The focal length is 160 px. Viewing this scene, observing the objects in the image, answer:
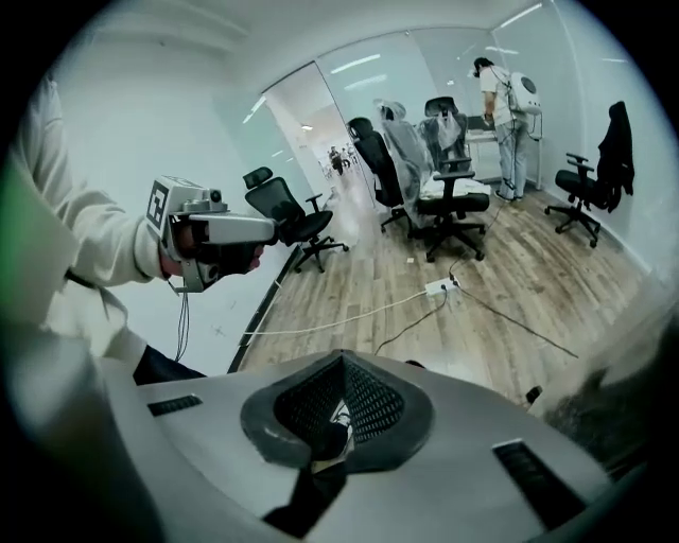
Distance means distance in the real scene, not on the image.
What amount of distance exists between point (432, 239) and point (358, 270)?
2.519ft

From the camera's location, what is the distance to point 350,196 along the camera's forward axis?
11.309 ft

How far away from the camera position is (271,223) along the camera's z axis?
0.17m

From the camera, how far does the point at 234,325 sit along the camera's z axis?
1.21 meters

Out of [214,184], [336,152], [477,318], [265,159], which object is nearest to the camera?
[477,318]

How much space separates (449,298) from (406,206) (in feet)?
2.40

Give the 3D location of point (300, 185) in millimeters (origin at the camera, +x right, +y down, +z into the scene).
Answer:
(-701, -1462, 2371)

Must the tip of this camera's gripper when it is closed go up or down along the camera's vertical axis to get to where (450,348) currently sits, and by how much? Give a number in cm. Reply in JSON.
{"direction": "down", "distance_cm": 33.7}

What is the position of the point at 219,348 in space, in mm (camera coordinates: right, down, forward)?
(-995, 592, 1021)

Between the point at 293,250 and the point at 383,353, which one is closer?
the point at 383,353

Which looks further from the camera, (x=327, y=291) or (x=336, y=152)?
(x=336, y=152)

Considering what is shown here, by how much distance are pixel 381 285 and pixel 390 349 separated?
50.8 centimetres

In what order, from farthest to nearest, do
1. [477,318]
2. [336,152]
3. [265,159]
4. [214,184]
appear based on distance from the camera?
[336,152] → [265,159] → [214,184] → [477,318]

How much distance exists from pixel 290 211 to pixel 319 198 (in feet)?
6.12

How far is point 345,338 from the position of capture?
100.8 centimetres

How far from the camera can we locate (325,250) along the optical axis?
2.00 m

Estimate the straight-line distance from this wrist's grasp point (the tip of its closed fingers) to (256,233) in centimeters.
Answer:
14.6

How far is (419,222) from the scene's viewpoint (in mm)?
1159

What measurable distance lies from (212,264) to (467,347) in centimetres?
103.2

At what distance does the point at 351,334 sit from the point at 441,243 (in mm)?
1097

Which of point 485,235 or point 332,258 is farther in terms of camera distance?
point 332,258

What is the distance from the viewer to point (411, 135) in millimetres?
867

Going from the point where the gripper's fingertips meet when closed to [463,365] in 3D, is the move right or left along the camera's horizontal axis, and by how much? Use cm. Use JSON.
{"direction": "right", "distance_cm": 59.5}

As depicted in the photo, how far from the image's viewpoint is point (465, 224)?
1.14m

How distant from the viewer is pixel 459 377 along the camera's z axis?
58.9 cm

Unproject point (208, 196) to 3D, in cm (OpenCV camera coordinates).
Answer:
(-19.3, -11.1, 17.5)

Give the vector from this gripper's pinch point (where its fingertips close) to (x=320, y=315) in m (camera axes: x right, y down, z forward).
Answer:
(-0.173, 0.273, 1.129)
